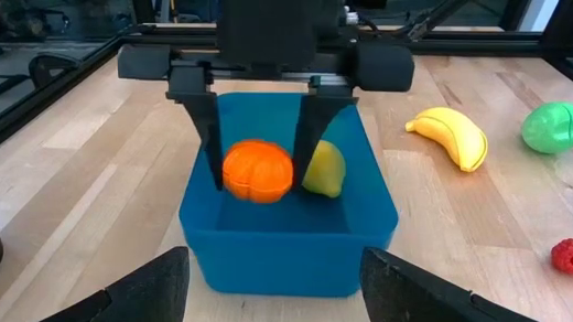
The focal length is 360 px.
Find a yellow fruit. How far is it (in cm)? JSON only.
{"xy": [325, 169], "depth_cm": 29.5}
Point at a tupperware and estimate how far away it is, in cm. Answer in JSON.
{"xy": [276, 259], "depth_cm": 20.7}
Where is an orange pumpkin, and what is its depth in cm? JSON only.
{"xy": [258, 171], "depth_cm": 24.5}
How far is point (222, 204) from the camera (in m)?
0.31
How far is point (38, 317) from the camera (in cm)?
23.3
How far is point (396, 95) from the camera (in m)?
0.48
